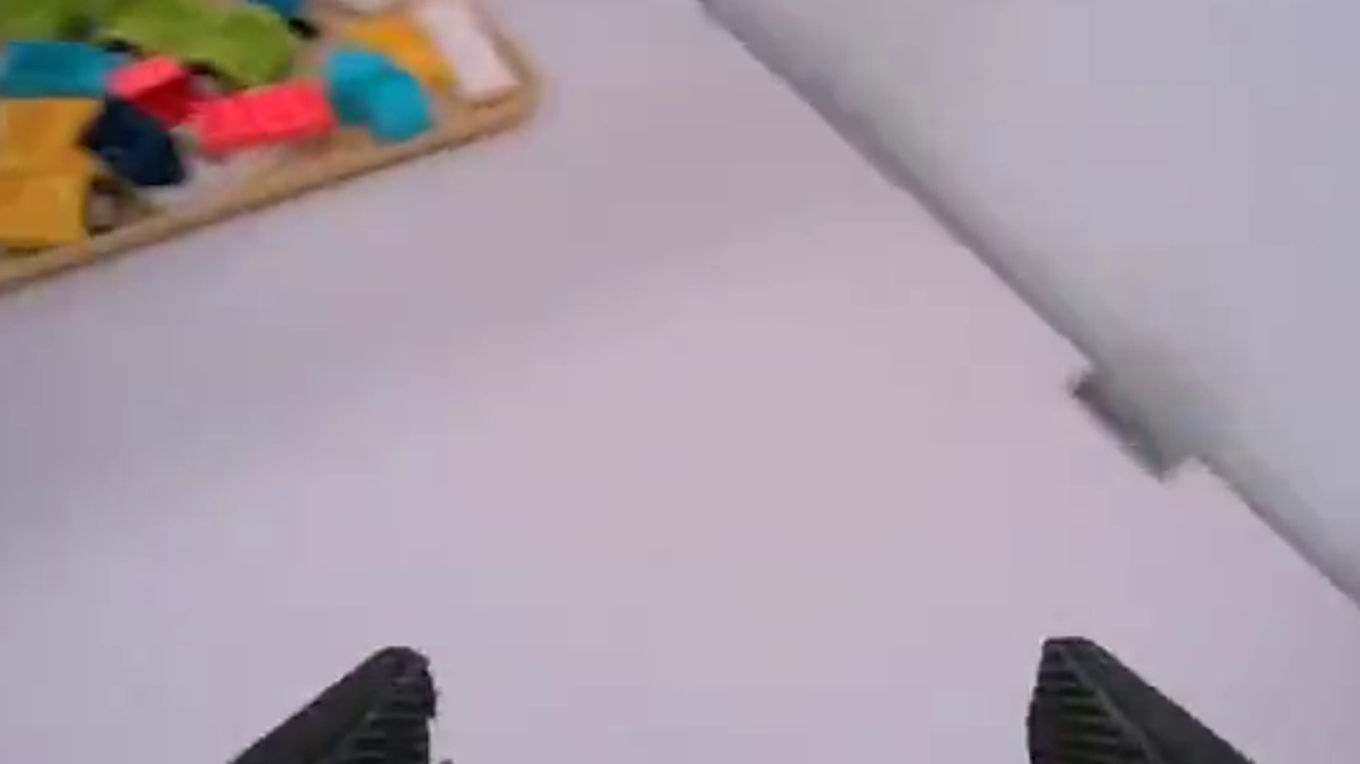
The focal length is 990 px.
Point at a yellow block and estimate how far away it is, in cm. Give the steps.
Location: (391, 36)
Edge pixels: (360, 20), (450, 68)
Span in the image = √((450 - 360)² + (68 - 20)²) = 102 px
Actual span ≈ 6.2 cm
Depth = focal length × actual span / span in the image = 990 × 6.2 / 102 = 60.2 cm
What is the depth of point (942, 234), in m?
0.583
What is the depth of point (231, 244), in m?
0.496
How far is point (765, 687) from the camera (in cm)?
39.9
